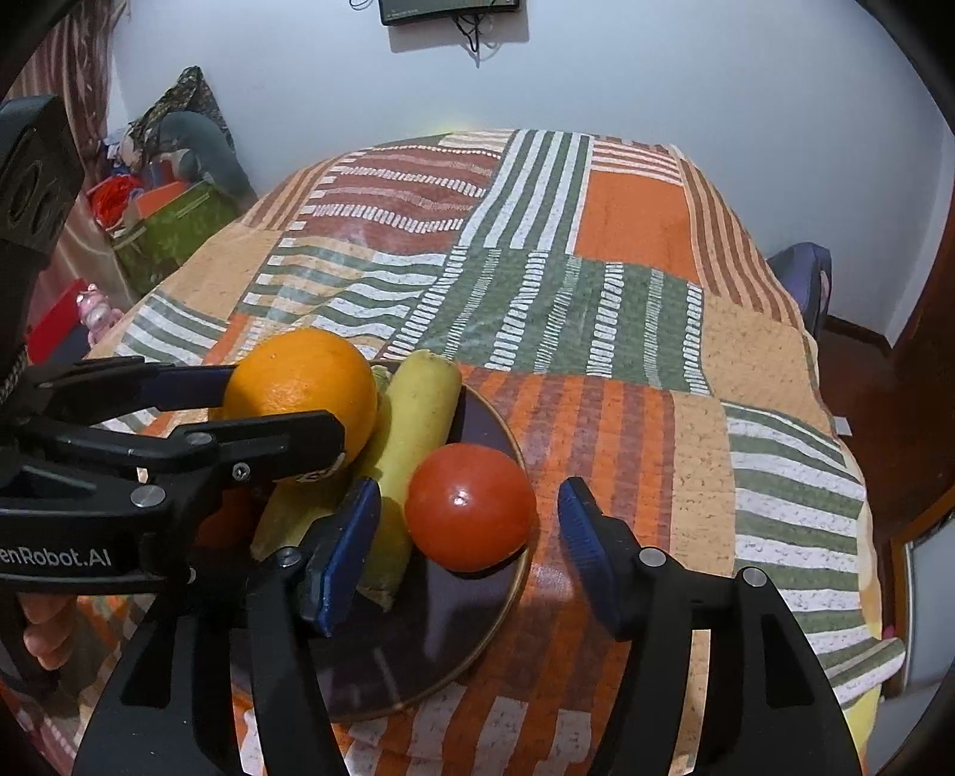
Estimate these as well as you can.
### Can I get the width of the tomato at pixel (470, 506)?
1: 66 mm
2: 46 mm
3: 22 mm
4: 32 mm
2: 46 mm

